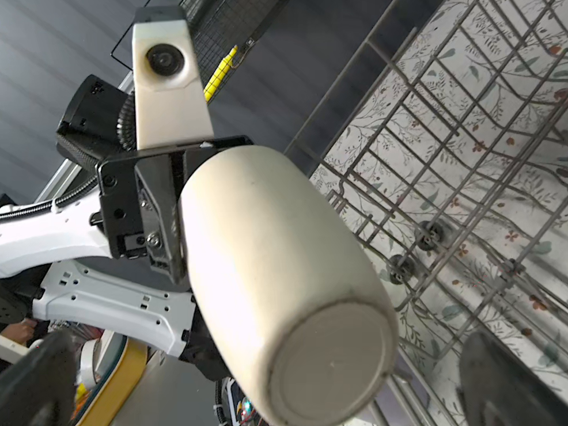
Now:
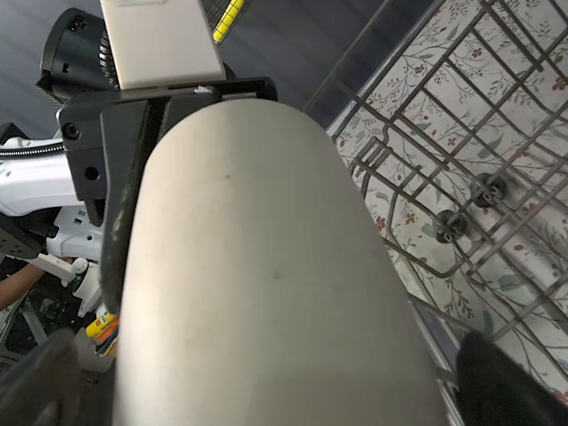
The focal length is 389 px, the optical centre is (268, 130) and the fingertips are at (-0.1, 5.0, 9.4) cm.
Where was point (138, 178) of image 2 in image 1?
[177, 200]
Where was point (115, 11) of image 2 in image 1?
[150, 94]
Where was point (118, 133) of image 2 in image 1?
[150, 177]
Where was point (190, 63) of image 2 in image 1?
[194, 128]
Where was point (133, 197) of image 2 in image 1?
[178, 211]
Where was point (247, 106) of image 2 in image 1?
[251, 147]
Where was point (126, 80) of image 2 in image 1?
[151, 137]
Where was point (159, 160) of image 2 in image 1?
[201, 181]
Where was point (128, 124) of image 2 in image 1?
[154, 171]
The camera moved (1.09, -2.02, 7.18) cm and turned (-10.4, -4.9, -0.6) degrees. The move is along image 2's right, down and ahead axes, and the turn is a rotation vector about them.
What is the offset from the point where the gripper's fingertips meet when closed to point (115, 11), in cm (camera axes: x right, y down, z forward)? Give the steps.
Match in image 1: (150, 94)
Lens distortion: small
With the camera's turn undone = (150, 94) rotated by (10.4, 4.9, 0.6) degrees = (183, 21)
Disparity in x = 183 - 115 = 68 px
Pixels from centre = 183 - 268 = -85 px
Depth = (focal length * move right - pixels from centre * move ahead) / disparity = (389 * 1.09 - (-85) * 7.18) / 68 = (424.01 - (-610.3)) / 68 = 1034.31 / 68 = 15.2 cm
Right of the camera ≈ -5.9 cm
Down from the camera ≈ -4.3 cm
Offset = (right, down, depth) - fingertips = (-5.9, -4.3, 15.2) - (-0.1, 5.0, 9.4) = (-5.8, -9.3, 5.8) cm
Between the fingers? no
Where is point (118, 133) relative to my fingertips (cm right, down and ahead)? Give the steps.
Match in image 1: (150, 177)
Lens distortion: small
With the camera's turn undone = (150, 177) rotated by (10.4, 4.9, 0.6) degrees = (186, 105)
Disparity in x = 186 - 118 = 68 px
Pixels from centre = 186 - 268 = -82 px
Depth = (focal length * move right - pixels from centre * move ahead) / disparity = (389 * 1.09 - (-82) * 7.18) / 68 = (424.01 - (-588.76)) / 68 = 1012.77 / 68 = 14.9 cm
Right of the camera = (x - centre x) * depth / focal length = (118 - 268) * 14.9 / 389 = -5.7 cm
Down from the camera = (y - centre y) * depth / focal length = (133 - 130) * 14.9 / 389 = 0.1 cm
Offset = (right, down, depth) - fingertips = (-5.7, 0.1, 14.9) - (-0.1, 5.0, 9.4) = (-5.6, -4.9, 5.5) cm
Between the fingers? no
